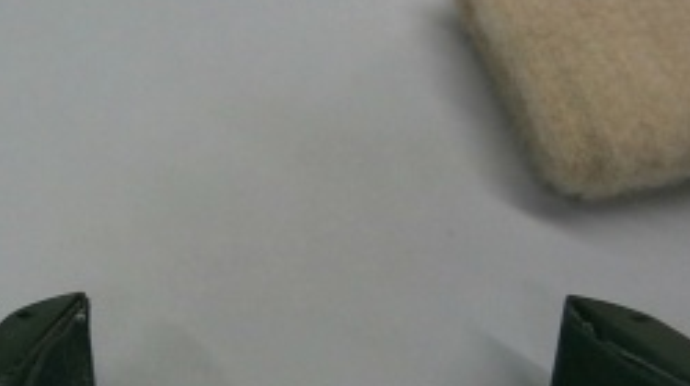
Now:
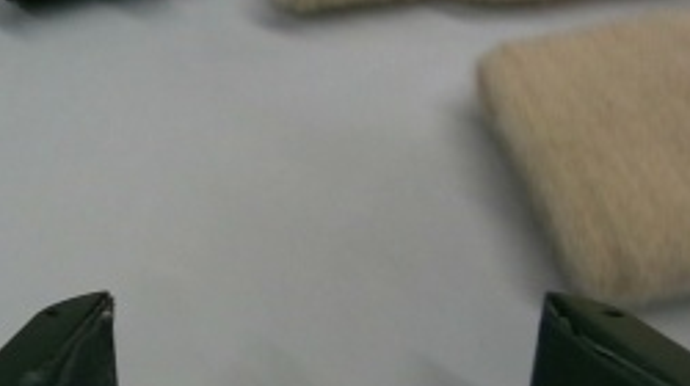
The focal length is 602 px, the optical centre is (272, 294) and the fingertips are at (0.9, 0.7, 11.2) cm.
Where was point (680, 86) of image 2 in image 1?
out of view
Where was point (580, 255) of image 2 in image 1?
[554, 140]
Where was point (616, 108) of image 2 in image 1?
[596, 0]
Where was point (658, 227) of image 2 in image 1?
[633, 113]
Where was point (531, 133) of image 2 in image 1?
[509, 22]
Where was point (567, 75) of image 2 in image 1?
out of view
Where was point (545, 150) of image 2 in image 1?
[522, 38]
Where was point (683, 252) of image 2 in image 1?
[656, 137]
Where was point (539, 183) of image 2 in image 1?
[515, 72]
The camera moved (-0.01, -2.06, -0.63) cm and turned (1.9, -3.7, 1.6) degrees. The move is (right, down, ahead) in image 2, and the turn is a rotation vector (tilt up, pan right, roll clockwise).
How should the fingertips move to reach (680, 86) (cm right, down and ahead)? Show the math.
Match in image 1: out of view, so can't triangulate
Depth by eye ≈ 13.5 cm
Right of the camera ≈ 9.3 cm
Down from the camera ≈ -4.7 cm
From the fingertips = (right, down, depth) - fingertips = (9.3, -4.7, 13.5) - (0.9, 0.7, 11.2) = (8.4, -5.4, 2.3) cm
Is that point where the fingertips would close? no
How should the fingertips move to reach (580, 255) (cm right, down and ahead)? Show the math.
Match in image 1: (554, 140)
Lens distortion: small
With the camera's turn undone = (554, 140) rotated by (-1.9, 3.7, -1.6) degrees = (596, 148)
Parallax in y = 148 - 255 = -107 px
Pixels from centre = 148 - 294 = -146 px
Depth = (focal length × move down - pixels from centre × move ahead) / parallax = (602 × (-2.06) - (-146) × (-0.63)) / (-107) = (-1240.12 - 91.98) / (-107) = -1332.1 / (-107) = 12.4 cm
Right of the camera = (x - centre x) × depth / focal length = (580 - 272) × 12.4 / 602 = 6.3 cm
Down from the camera = (y - centre y) × depth / focal length = (255 - 294) × 12.4 / 602 = -0.8 cm
From the fingertips = (right, down, depth) - fingertips = (6.3, -0.8, 12.4) - (0.9, 0.7, 11.2) = (5.4, -1.5, 1.2) cm
Is that point where the fingertips would close? no
